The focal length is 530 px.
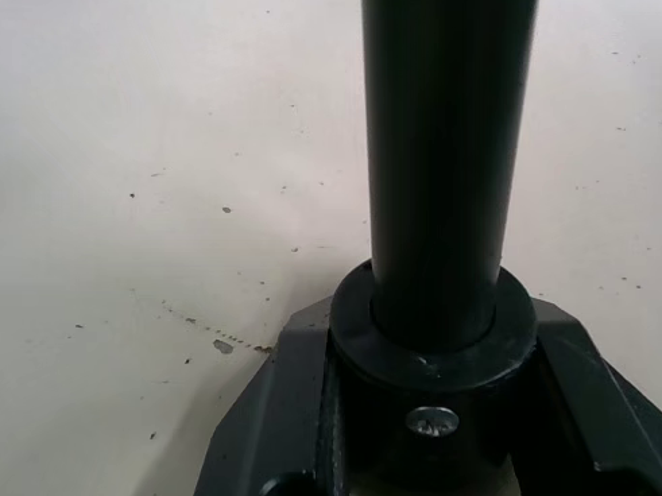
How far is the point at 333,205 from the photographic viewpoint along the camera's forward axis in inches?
5.16

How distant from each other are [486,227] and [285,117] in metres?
0.107

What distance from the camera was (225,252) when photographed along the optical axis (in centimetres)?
12.1

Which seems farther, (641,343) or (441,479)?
(641,343)

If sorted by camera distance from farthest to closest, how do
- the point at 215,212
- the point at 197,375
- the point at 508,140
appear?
the point at 215,212 → the point at 197,375 → the point at 508,140

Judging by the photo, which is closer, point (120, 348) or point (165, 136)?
point (120, 348)

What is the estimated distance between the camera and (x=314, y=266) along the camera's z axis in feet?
0.387

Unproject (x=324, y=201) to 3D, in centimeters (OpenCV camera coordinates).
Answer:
(-0.2, -1.1, 13.2)

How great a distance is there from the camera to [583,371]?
64mm

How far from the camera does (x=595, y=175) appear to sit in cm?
13.9

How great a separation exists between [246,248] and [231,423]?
0.205 feet

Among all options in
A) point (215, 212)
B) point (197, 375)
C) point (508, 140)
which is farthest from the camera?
point (215, 212)

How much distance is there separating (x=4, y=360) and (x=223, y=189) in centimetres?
6.0

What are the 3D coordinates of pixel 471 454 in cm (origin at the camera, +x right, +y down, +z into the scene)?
(1.9, 2.9, 7.2)

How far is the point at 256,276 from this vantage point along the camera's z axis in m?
0.116

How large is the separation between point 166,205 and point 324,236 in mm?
40

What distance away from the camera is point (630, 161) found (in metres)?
0.143

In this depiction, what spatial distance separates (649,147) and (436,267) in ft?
0.398

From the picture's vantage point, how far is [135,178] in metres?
0.139

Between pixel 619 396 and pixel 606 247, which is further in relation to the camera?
pixel 606 247

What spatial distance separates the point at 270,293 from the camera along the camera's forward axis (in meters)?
0.113

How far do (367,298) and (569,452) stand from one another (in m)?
0.033

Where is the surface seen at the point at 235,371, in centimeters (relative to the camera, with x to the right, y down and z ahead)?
(-1.8, 2.3, 10.1)
